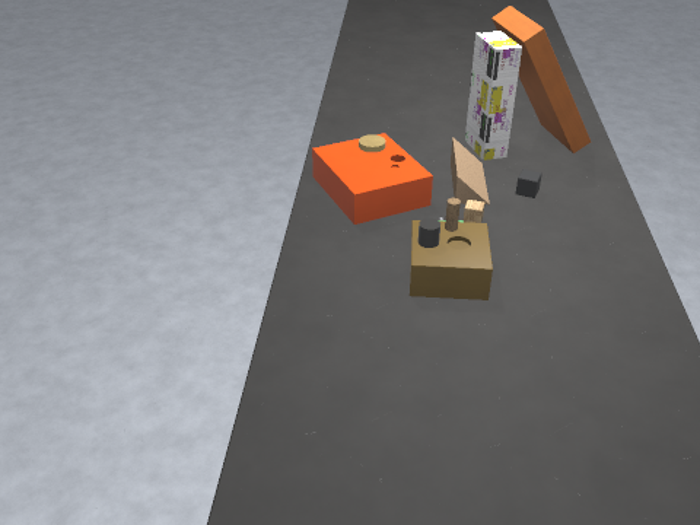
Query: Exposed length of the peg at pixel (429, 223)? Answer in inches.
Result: 1.1 inches.
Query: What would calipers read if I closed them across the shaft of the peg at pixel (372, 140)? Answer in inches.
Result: 1.6 inches.
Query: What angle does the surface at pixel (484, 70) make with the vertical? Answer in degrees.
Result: 0 deg.
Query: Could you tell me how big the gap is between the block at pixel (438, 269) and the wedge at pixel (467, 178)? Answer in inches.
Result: 4.9 inches.
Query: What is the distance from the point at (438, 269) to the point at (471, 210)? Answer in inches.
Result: 7.1 inches.
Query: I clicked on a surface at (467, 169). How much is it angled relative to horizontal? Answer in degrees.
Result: 42 deg.
